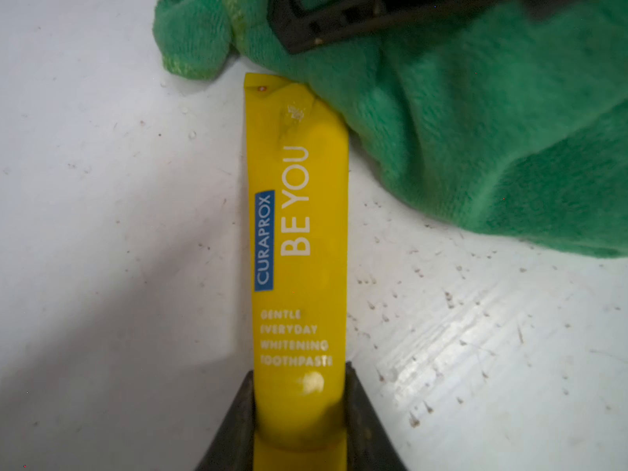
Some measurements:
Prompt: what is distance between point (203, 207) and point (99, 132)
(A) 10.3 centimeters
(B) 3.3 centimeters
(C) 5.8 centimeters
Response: C

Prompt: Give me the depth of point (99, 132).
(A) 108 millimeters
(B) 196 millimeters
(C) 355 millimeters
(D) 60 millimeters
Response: A

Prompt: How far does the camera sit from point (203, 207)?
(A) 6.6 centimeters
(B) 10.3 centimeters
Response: B

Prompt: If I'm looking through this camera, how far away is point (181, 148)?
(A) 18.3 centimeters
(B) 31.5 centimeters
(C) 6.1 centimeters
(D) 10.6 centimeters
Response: D

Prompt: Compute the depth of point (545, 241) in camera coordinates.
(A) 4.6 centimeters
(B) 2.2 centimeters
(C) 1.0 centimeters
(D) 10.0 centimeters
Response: D

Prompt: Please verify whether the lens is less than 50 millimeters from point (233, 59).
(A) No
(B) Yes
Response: A

